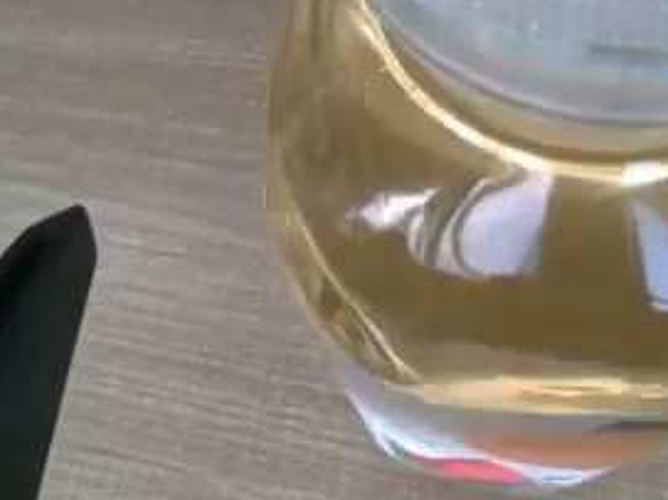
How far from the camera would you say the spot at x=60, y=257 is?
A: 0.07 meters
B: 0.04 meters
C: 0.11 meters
C

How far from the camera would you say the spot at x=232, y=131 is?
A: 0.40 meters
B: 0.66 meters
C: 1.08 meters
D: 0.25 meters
D

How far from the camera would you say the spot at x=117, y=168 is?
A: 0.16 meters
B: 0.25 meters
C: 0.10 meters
B

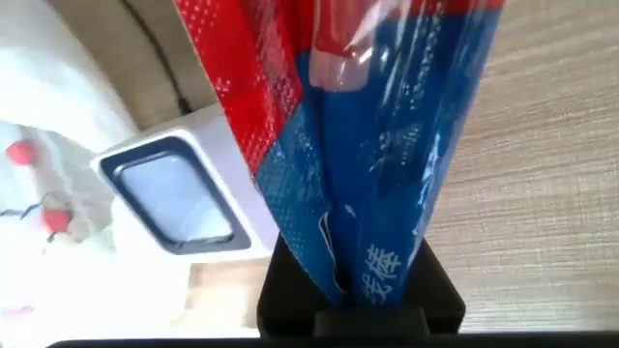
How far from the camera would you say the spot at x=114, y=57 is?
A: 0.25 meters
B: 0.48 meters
A

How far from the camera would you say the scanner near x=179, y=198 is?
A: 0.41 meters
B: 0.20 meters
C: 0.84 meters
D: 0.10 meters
B

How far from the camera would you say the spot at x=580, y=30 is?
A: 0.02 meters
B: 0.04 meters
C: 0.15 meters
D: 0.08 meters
C

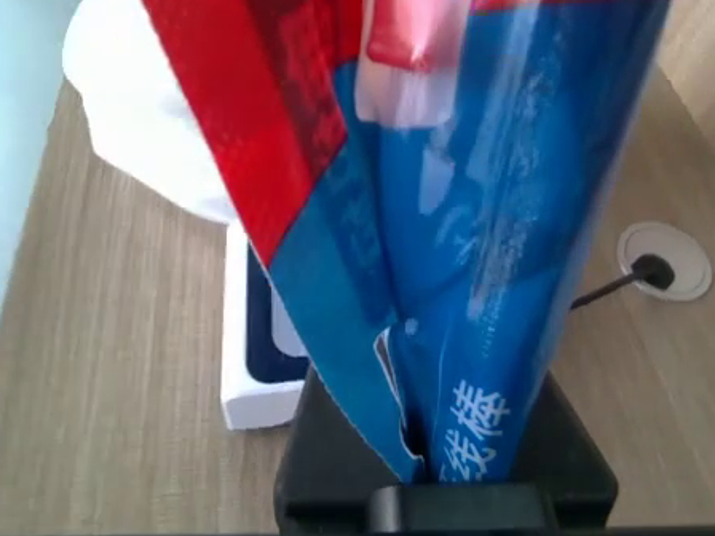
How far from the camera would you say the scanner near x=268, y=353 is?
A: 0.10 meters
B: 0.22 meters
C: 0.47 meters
B

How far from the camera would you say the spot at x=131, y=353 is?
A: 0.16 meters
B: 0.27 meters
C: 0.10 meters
B

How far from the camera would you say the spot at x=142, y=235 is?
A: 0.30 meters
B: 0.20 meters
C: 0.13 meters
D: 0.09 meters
A

